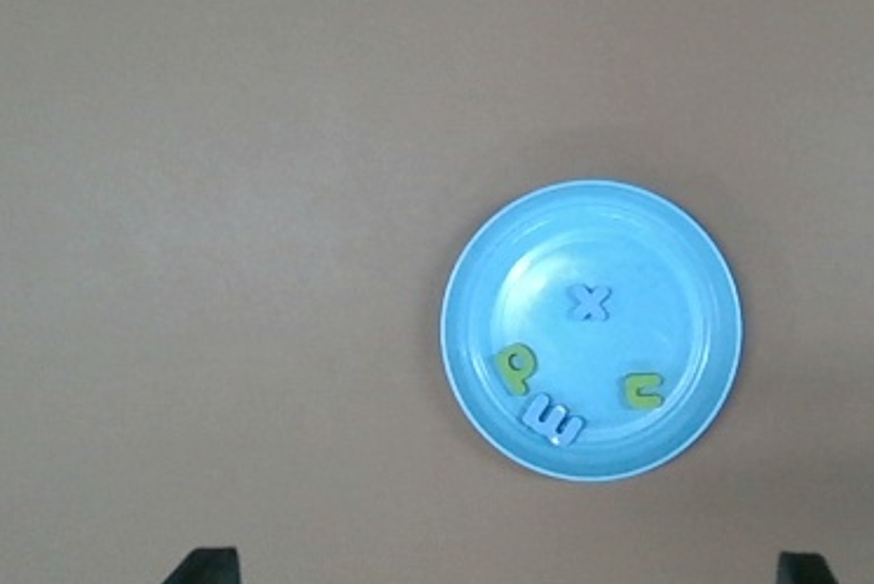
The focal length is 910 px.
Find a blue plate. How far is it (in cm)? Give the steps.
Pixel: (591, 303)
Opposite edges: (592, 181), (592, 479)
Size in the image = 479 - 181 = 298 px
True size ~ 19.8 cm
Depth = focal length * true size / size in the image = 910 * 19.8 / 298 = 60.5 cm
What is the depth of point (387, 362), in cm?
62.6
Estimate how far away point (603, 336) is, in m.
0.623
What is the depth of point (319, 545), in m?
0.623
